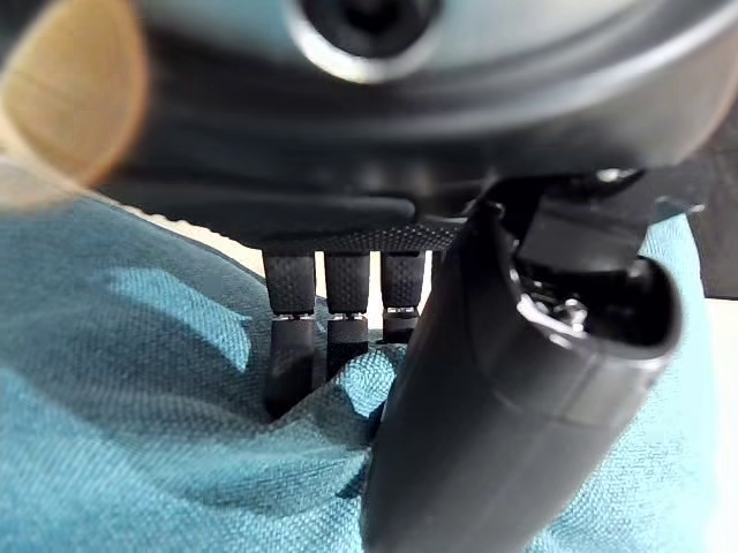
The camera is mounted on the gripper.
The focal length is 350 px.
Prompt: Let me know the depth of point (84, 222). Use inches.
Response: It's 6.1in away.

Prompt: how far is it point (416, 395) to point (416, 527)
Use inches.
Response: Best guess: 1.2in.

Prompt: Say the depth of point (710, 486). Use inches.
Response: 5.2in from the camera.

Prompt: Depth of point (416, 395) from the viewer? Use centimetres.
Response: 7.4cm or so.

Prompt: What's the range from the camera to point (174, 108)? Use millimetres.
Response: About 50mm from the camera.

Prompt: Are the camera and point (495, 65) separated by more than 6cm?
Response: nope

